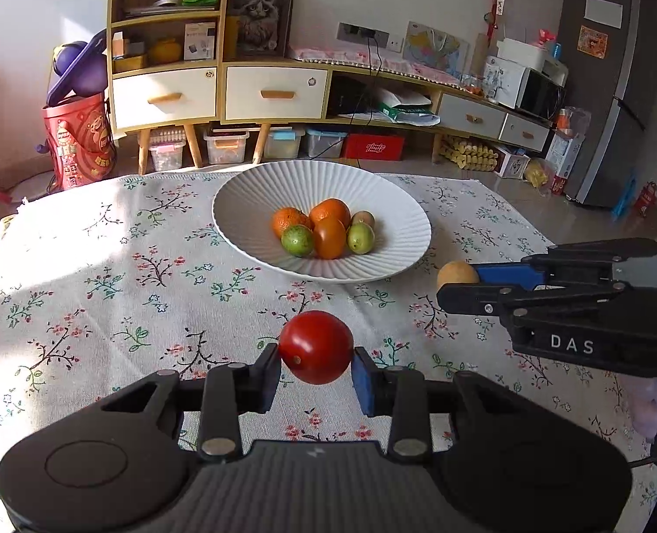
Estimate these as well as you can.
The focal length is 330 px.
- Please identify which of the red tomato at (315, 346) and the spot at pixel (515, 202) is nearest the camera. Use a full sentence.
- Of the red tomato at (315, 346) and the spot at pixel (515, 202), the shallower in depth is the red tomato at (315, 346).
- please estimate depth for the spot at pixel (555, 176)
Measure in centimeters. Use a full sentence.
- The estimated depth of the spot at pixel (555, 176) from the camera is 161.7 centimeters.
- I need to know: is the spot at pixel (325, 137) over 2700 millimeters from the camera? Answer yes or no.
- no
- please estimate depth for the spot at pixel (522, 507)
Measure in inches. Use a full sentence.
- Along the camera's viewing axis, the spot at pixel (522, 507) is 1.4 inches out.
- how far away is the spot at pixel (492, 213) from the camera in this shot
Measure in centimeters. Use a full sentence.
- The distance between the lens and the spot at pixel (492, 213) is 47.7 centimeters.
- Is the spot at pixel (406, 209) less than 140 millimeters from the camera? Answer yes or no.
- no
